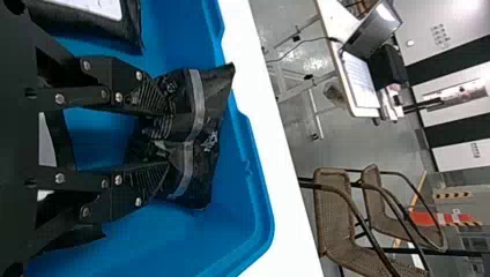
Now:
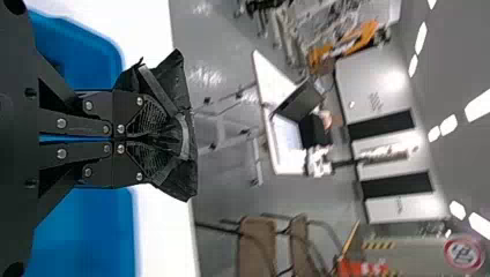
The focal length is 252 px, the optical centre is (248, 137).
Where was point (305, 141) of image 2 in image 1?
[376, 81]
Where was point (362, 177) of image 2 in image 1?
[425, 124]
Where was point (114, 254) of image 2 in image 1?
[243, 193]
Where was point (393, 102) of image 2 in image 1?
[463, 32]
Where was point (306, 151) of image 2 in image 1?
[378, 93]
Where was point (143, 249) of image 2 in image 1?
hidden
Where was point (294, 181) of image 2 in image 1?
[356, 132]
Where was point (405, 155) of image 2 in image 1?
[483, 93]
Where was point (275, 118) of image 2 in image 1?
[345, 54]
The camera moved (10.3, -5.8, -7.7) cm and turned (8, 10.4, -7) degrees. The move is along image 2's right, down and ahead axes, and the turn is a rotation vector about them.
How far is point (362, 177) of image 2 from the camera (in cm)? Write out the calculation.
In image 1: (425, 124)
Lens distortion: small
Without the rotation = (425, 124) rotated by (-8, -10.4, 7) degrees = (363, 176)
Parallax in x = 363 - 362 = 1 px, too small to triangulate
Depth ≈ 947.9 cm
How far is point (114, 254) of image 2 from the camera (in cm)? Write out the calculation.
In image 1: (243, 193)
Lens distortion: small
Without the rotation = (243, 193) rotated by (-8, -10.4, 7) degrees = (186, 229)
Parallax in x = 186 - 114 = 72 px
Pixels from centre = 186 - 248 = -62 px
Depth = (focal length × move right - pixels from centre × move ahead) / parallax = (252 × 10.3 - (-62) × (-7.7)) / 72 = (2595.6 - 477.4) / 72 = 2118.2 / 72 = 29.4 cm
